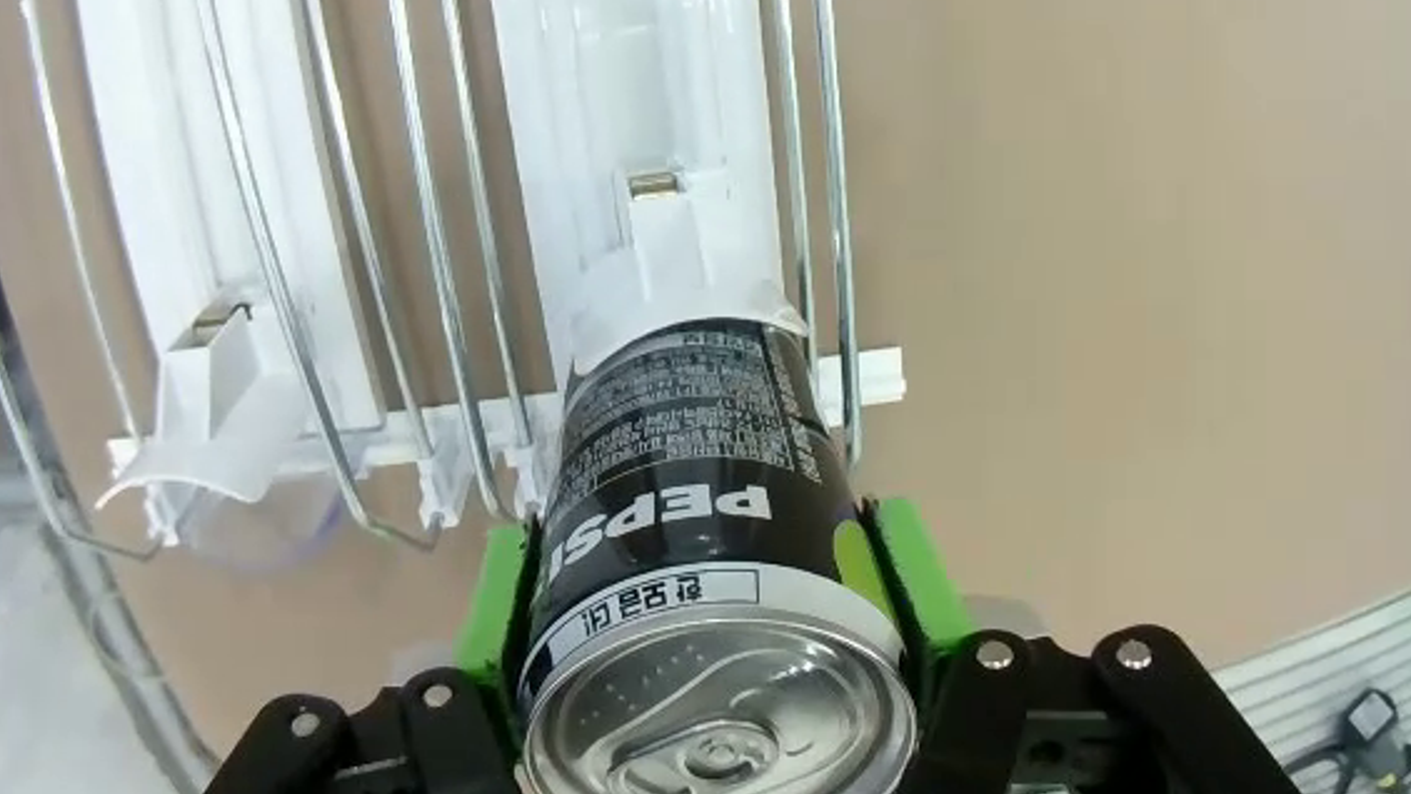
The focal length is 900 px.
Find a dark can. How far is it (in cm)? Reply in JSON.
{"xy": [712, 697], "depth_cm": 10.5}
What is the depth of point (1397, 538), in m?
0.311
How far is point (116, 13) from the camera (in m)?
0.201
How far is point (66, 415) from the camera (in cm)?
24.4
